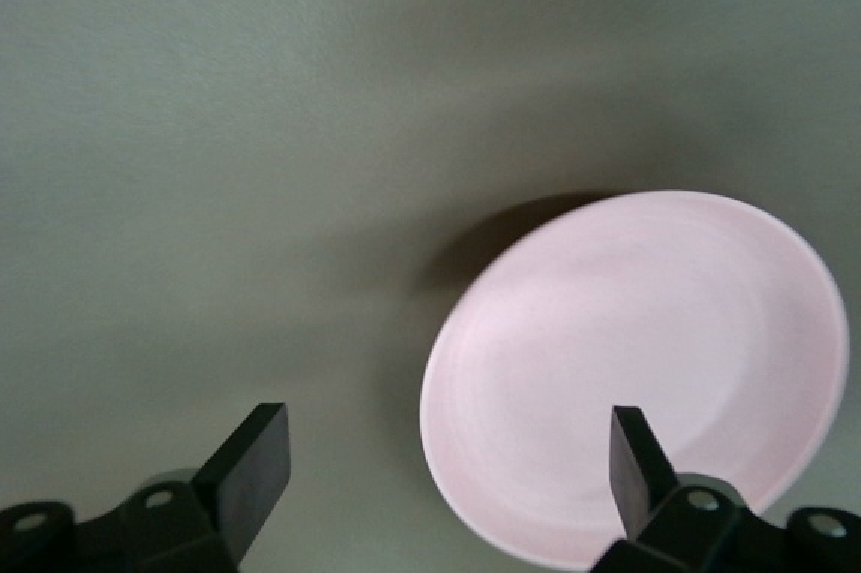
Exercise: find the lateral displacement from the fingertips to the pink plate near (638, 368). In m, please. right 0.086m
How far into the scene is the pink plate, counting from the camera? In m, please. roughly 0.286m
